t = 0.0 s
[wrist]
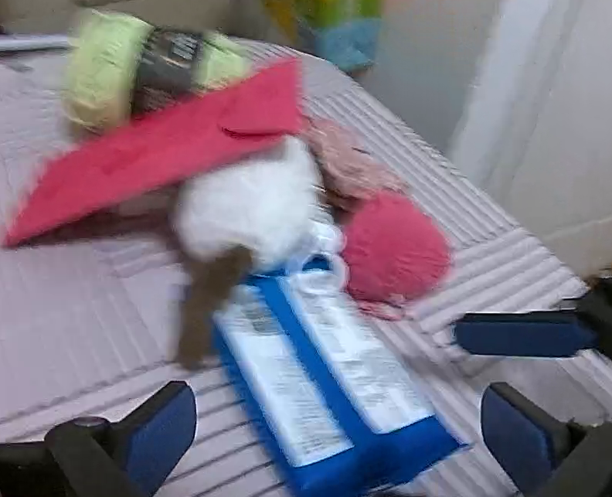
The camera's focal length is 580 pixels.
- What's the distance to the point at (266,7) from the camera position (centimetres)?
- About 93.8 cm.
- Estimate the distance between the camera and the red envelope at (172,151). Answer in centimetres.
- Its depth is about 28.2 cm.
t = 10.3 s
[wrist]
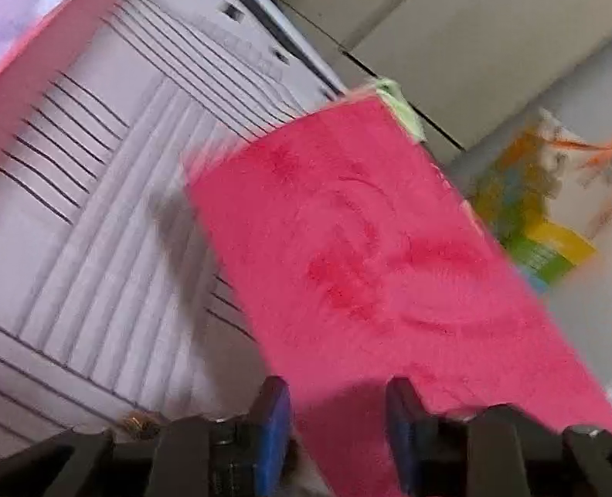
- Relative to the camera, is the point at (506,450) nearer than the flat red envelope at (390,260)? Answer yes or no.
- Yes.
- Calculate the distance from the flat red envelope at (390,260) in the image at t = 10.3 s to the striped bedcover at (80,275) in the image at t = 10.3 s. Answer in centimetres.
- Close to 11.6 cm.
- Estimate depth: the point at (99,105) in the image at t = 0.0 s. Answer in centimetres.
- The point at (99,105) in the image at t = 0.0 s sits about 33.3 cm away.
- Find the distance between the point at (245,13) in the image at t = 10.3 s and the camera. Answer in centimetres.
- About 44.3 cm from the camera.
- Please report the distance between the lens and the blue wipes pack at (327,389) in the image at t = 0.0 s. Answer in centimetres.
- I'd say 23.5 cm.
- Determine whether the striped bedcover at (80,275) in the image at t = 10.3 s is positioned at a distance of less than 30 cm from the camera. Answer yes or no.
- Yes.
